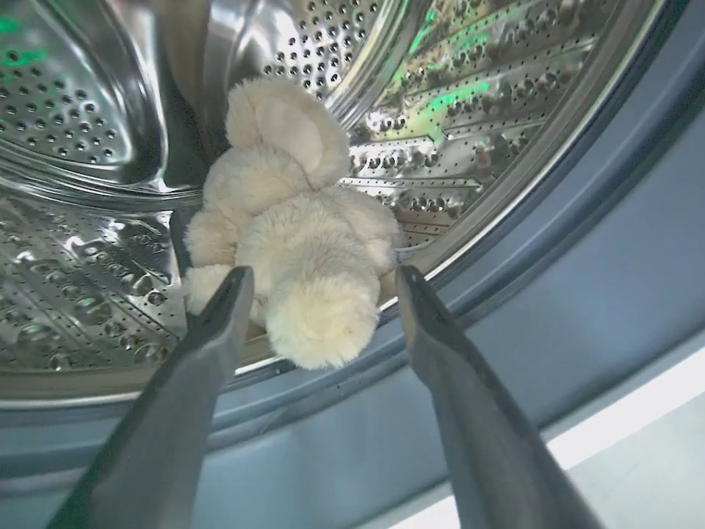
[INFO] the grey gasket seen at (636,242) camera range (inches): 6
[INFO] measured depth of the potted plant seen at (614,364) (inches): Not found
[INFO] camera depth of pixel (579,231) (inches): 7
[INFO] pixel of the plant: No plant in view
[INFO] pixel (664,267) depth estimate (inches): 6
